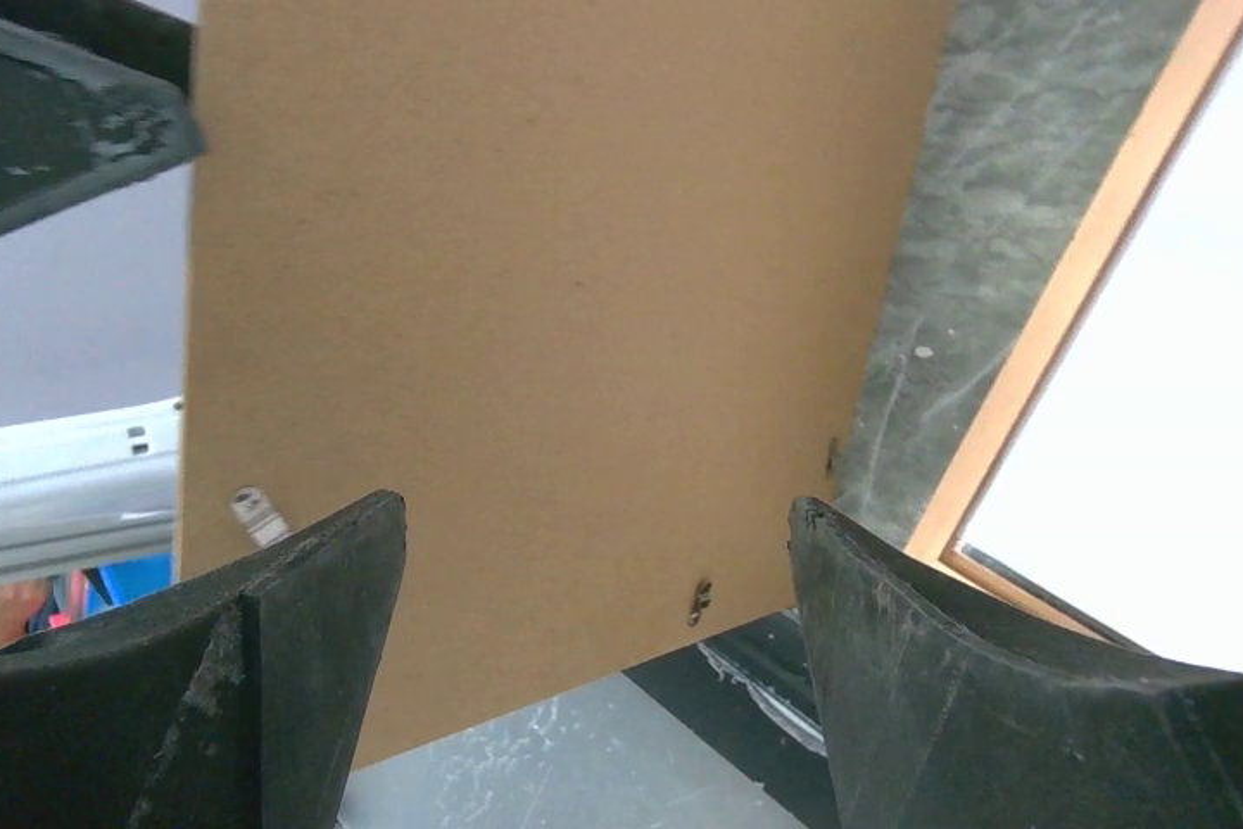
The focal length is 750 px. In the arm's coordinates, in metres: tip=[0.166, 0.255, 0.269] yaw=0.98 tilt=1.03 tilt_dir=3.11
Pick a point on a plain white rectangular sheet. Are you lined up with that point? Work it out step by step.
Plain white rectangular sheet: pixel (1160, 508)
Spot straight below the gripper: (976, 430)
Gap right in the picture ≈ 0.066 m
Gap up in the picture ≈ -0.029 m
Picture right, in the arm's axes = (cos(yaw), sin(yaw)) = (cos(0.98), sin(0.98)) = (0.557, 0.830)
Picture up, in the arm's axes = (-sin(yaw), cos(yaw)) = (-0.830, 0.557)
Move = gap right × picture right + gap up × picture up = 0.066 × (0.557, 0.830) + (-0.029) × (-0.830, 0.557) = (0.061, 0.039) m
Goal = tip + move = (0.166, 0.255) + (0.061, 0.039) = (0.227, 0.294) m
Length of the move = √(0.061² + 0.039²) = 0.072 m
Lined up (within 0.02 m)? 0.072 ≥ 0.02, so no
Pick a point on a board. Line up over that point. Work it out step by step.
Board: pixel (551, 202)
Spot straight below the gripper: (976, 430)
Gap right in the picture ≈ -0.057 m
Gap up in the picture ≈ 0.075 m
Picture right, in the arm's axes = (cos(yaw), sin(yaw)) = (cos(0.98), sin(0.98)) = (0.557, 0.830)
Picture up, in the arm's axes = (-sin(yaw), cos(yaw)) = (-0.830, 0.557)
Move = gap right × picture right + gap up × picture up = -0.057 × (0.557, 0.830) + 0.075 × (-0.830, 0.557) = (-0.094, -0.006) m
Goal = tip + move = (0.166, 0.255) + (-0.094, -0.006) = (0.072, 0.249) m
Length of the move = √((-0.094)² + (-0.006)²) = 0.094 m
Lined up before moving (within 0.02 m)? 0.094 ≥ 0.02, so no
